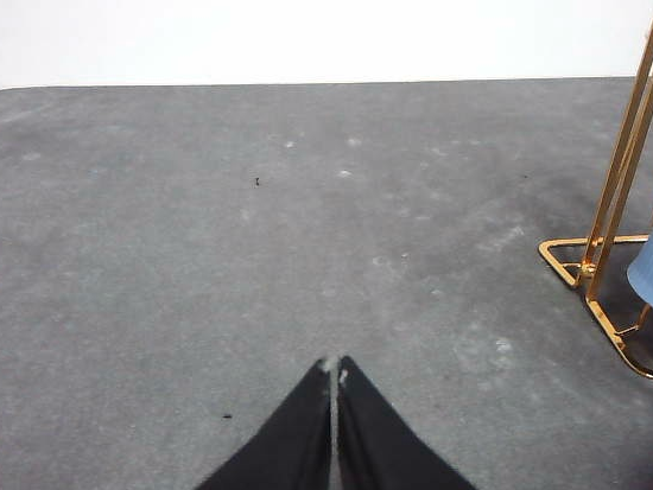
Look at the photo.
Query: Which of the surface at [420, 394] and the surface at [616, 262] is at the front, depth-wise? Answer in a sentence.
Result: The closer one is the surface at [420, 394].
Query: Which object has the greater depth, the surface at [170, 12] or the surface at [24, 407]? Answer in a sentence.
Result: The surface at [170, 12] is the more distant one.
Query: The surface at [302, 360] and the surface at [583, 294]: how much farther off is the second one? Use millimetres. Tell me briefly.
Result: 44 mm.
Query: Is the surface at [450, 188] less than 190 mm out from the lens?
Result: Nope
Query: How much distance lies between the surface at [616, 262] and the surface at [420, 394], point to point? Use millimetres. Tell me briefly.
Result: Just about 187 mm.
